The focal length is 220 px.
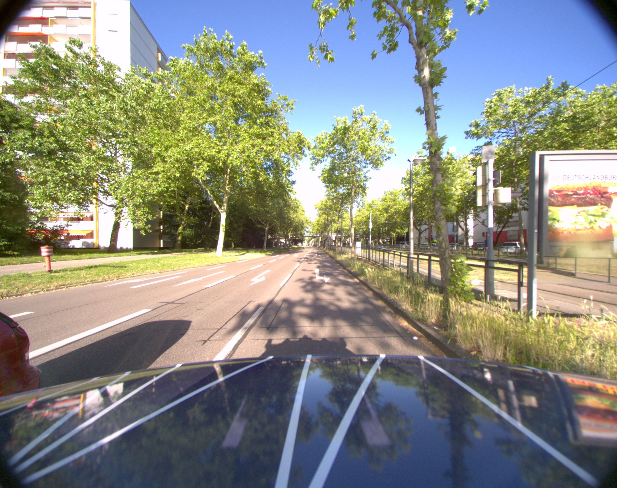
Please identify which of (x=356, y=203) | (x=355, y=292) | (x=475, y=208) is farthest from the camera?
(x=356, y=203)

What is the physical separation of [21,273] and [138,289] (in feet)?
23.0

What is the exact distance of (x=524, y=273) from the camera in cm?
345

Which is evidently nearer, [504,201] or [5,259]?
[504,201]

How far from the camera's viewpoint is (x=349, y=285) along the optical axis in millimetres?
8621

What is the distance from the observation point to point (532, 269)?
326cm

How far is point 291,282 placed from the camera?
9803mm

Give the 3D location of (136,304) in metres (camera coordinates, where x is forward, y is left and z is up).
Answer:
(6.65, 5.30, -1.78)

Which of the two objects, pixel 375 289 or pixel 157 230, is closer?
pixel 375 289

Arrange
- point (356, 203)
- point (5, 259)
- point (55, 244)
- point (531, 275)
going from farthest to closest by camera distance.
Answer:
point (356, 203) → point (55, 244) → point (5, 259) → point (531, 275)

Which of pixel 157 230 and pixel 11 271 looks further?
pixel 157 230

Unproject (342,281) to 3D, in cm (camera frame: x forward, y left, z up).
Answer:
(942, -144, -153)

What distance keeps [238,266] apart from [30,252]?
14210 millimetres

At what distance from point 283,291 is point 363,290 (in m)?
2.85

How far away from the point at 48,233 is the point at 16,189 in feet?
14.5

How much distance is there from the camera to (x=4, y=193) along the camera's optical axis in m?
13.6

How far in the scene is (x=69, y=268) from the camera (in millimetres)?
12282

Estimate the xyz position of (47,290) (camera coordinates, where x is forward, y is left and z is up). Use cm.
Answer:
(822, 996, -165)

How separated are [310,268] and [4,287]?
512 inches

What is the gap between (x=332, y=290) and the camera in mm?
7735

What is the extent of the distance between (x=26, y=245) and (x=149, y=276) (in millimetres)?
10575

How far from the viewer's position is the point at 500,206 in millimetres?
5435

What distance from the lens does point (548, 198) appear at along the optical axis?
313 centimetres
